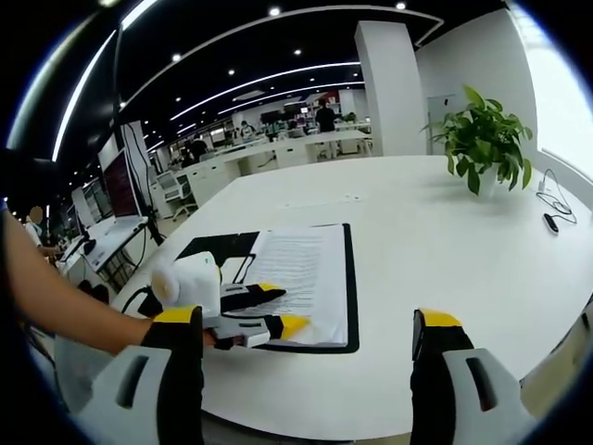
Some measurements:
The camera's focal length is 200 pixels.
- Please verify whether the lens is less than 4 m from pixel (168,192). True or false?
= true
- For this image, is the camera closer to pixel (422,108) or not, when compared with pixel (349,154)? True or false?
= true
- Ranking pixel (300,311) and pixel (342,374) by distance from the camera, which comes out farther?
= pixel (300,311)
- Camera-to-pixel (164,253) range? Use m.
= 0.53
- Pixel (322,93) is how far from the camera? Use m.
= 5.40
